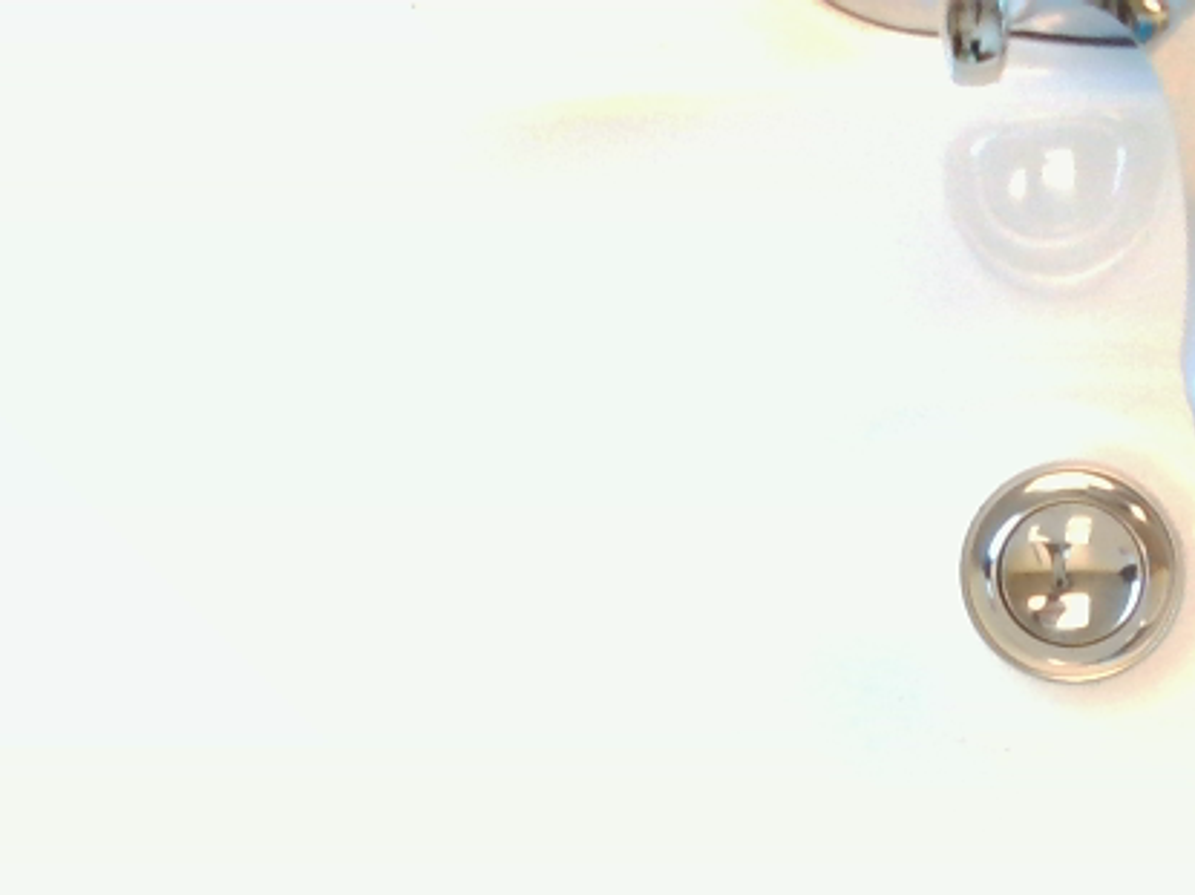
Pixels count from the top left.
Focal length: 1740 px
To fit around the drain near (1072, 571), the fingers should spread 4.9cm.
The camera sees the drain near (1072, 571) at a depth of 39.5cm.
